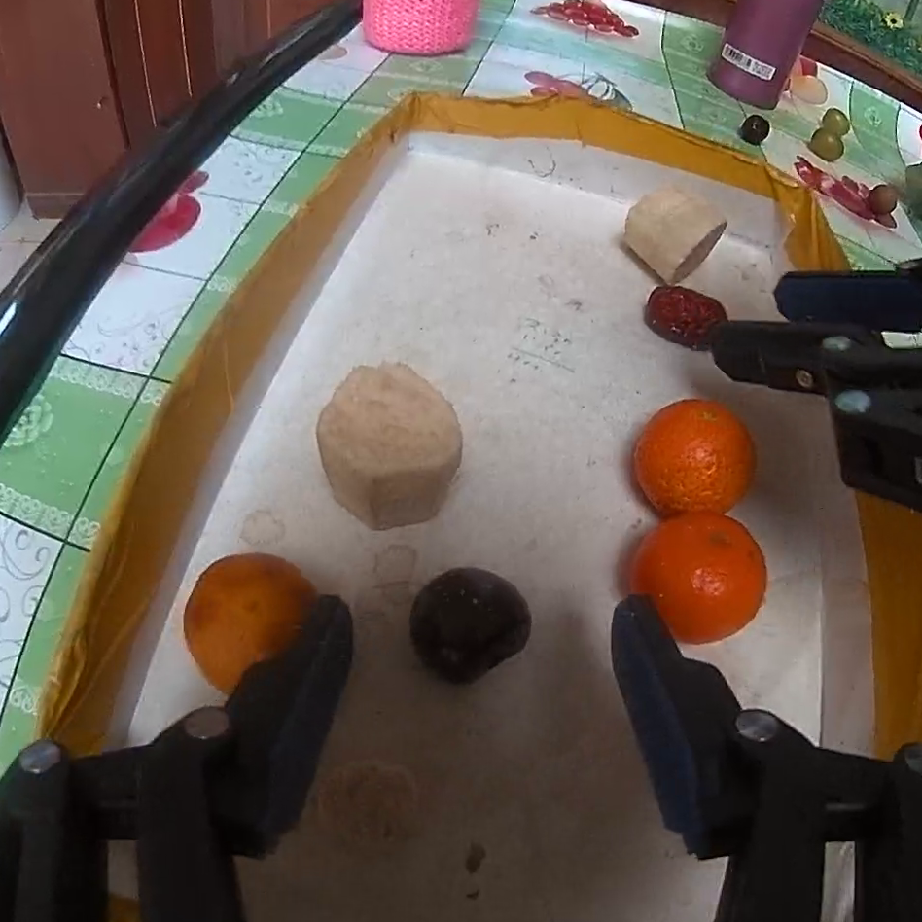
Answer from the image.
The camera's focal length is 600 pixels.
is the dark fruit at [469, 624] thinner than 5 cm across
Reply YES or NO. YES
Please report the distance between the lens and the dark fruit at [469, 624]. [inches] Roughly 4.9 in.
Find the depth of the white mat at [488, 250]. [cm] Close to 21.8 cm.
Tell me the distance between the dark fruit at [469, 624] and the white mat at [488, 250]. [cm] About 14.7 cm, straight-line.
